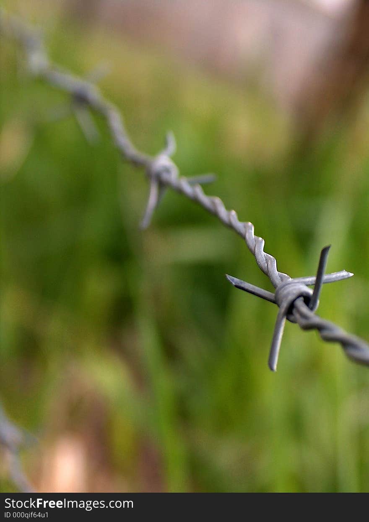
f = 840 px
> Which would the camera see as farther away: pixel <162, 168> or pixel <308, 306>?
Pixel <162, 168>
> In this picture, how far from the camera is the wire knot located at <290, 297>?
0.217 m
> How far back from the lens is the sharp metal point located at <319, 278>?
0.207 m
> How far away does pixel <286, 289> sit from the point where this was shot?
0.220 m
